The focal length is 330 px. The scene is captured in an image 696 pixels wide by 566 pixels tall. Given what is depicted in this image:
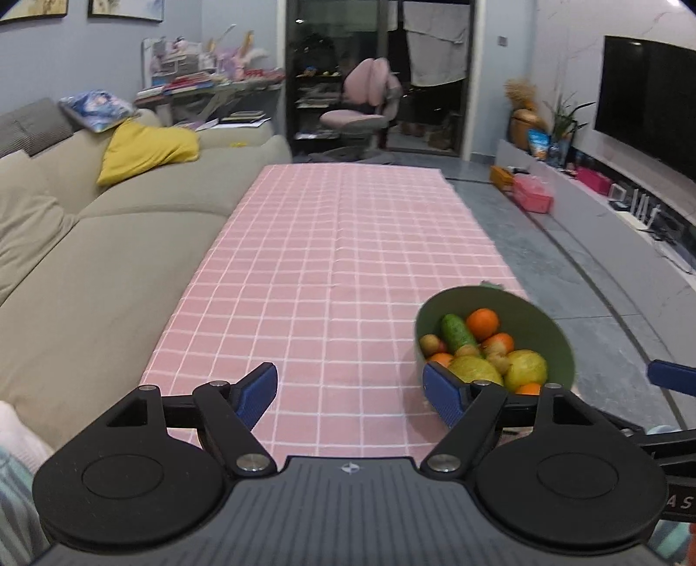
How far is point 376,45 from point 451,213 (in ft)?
7.954

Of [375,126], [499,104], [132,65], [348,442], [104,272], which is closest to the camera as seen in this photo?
[348,442]

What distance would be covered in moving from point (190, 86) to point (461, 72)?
2676 millimetres

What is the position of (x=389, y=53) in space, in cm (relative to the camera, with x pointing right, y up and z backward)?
(42.4, 249.0, -272.9)

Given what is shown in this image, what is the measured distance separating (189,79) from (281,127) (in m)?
1.277

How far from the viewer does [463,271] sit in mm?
563

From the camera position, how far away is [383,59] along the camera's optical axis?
6.051 feet

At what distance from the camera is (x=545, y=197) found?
1.777 m

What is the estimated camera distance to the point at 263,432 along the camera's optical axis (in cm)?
31.2

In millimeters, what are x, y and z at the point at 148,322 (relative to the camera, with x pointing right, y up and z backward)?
(-316, -52, -439)

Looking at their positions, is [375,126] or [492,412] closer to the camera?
[492,412]

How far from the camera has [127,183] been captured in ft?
3.041

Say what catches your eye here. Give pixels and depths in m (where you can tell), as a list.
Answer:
- black television (648,100)
- beige fabric sofa (87,270): 0.521 m
- pink checked tablecloth (339,244): 0.620 m

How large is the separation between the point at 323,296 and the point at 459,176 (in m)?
2.251

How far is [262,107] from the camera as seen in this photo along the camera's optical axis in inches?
95.45

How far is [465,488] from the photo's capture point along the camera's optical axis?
5.0 centimetres

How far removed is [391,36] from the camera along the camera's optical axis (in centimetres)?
259.4

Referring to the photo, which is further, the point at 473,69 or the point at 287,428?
the point at 473,69
